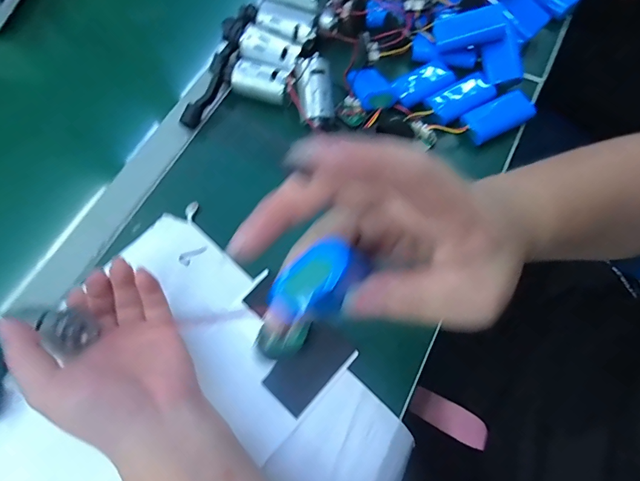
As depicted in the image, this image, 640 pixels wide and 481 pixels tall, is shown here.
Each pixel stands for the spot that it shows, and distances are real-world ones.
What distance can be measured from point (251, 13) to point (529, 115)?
30.5cm

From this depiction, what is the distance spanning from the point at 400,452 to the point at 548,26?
1.561ft

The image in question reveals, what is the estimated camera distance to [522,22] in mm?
438

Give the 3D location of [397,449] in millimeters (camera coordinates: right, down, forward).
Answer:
(59, 158, 304)

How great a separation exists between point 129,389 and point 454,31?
434 millimetres

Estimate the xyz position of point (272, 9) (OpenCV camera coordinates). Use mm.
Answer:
(-49, -239, 416)

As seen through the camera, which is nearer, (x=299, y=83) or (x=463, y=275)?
(x=463, y=275)

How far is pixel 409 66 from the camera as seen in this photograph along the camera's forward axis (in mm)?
442

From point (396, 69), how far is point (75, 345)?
1.313 ft

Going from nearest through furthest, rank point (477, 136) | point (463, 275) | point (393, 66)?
point (463, 275) < point (477, 136) < point (393, 66)

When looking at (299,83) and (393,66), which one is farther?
(393,66)

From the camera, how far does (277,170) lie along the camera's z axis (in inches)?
16.64

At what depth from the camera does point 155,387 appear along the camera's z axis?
25.3cm

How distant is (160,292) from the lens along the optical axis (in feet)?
1.008

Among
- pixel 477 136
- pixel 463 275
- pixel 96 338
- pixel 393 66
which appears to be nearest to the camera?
pixel 463 275

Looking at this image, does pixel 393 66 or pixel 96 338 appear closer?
pixel 96 338

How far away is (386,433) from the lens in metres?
0.304

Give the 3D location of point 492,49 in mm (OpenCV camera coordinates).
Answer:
(178, -196, 413)

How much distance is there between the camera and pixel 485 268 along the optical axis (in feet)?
0.585

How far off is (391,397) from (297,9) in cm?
38.3

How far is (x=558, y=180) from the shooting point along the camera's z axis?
0.797 ft

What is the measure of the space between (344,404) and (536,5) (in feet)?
1.501

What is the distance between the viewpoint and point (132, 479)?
9.34 inches
